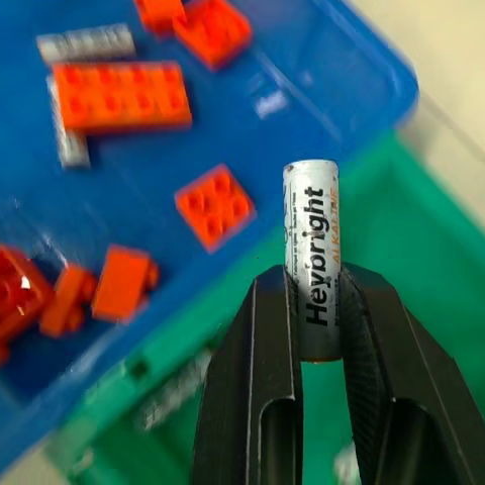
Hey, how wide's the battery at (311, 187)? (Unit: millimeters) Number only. 13
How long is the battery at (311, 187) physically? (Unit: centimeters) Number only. 4.7
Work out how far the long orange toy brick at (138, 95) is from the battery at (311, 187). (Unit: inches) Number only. 5.6
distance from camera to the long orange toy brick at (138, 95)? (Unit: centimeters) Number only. 20.0
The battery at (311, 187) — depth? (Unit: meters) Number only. 0.094
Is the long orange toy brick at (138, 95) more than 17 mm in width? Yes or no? Yes.
